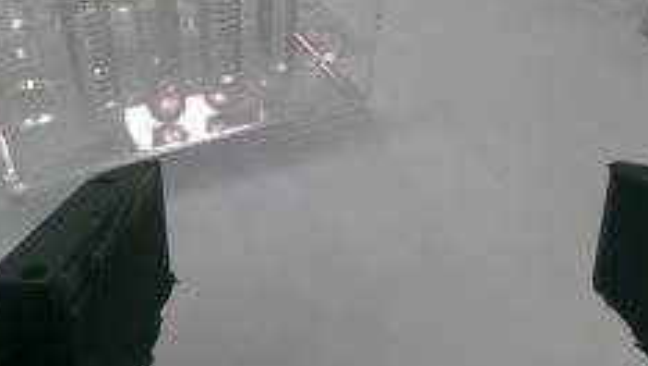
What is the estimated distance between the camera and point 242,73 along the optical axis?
0.795 ft

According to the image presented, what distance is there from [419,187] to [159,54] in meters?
0.11

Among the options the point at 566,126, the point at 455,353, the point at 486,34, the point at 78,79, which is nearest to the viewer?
the point at 455,353

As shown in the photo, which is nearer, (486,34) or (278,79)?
(278,79)

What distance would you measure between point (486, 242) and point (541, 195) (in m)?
0.04

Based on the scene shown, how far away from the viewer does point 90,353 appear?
6.9 centimetres

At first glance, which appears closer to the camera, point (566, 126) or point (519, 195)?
point (519, 195)

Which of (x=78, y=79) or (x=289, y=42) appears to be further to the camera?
(x=289, y=42)

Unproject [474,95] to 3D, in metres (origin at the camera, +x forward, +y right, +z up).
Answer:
(0.294, 0.074, 0.042)

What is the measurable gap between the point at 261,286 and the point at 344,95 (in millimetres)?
113

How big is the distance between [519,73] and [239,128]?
0.497 ft

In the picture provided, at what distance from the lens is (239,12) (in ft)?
0.73

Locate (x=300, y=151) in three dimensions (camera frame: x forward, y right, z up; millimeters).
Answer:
(251, -10, 13)

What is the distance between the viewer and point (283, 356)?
0.580 ft

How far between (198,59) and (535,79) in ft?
0.58

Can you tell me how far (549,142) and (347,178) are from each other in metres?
0.10

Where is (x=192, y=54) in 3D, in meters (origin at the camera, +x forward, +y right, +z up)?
(0.229, -0.050, 0.049)

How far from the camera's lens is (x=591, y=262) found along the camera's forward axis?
0.21 m

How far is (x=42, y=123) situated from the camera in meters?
0.21

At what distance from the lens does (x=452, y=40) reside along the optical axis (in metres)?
0.34

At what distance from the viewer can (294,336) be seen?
7.16 inches

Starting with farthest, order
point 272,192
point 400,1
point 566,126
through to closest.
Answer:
point 400,1 → point 566,126 → point 272,192

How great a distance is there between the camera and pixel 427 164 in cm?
25.0
